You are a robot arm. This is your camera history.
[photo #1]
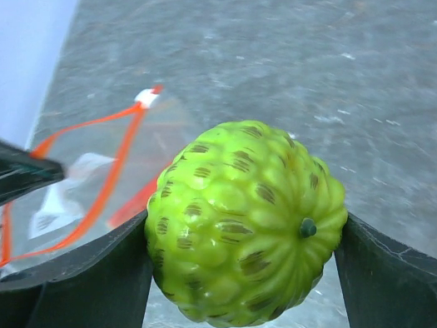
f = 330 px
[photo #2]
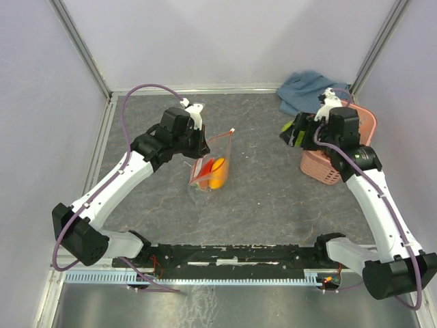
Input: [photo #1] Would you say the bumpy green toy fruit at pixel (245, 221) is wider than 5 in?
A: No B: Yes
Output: A
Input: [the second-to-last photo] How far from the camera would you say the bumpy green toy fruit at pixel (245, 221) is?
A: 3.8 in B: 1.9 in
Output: A
